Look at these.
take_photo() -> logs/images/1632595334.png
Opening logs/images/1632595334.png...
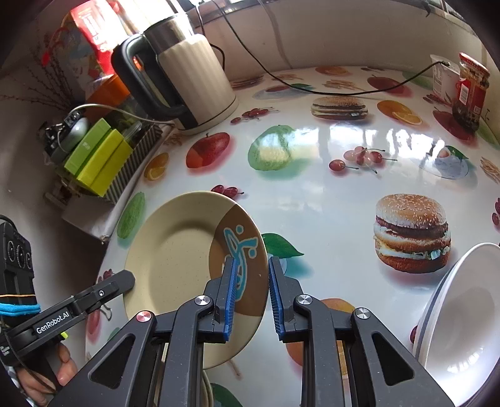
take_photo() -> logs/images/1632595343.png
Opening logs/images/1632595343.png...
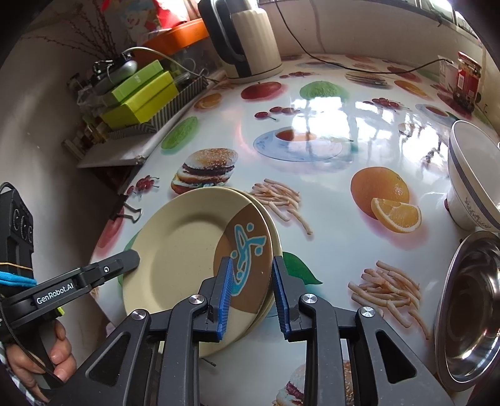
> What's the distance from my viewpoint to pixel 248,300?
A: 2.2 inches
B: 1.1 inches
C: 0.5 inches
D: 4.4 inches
D
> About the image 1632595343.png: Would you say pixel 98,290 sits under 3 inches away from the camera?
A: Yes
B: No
B
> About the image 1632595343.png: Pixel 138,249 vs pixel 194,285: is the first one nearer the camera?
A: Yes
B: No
B
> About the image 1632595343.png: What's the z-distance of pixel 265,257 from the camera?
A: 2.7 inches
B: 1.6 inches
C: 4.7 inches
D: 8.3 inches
C
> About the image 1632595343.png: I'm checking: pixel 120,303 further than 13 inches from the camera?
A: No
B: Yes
A
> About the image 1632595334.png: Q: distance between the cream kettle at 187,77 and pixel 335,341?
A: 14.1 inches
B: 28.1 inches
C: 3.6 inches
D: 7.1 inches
A
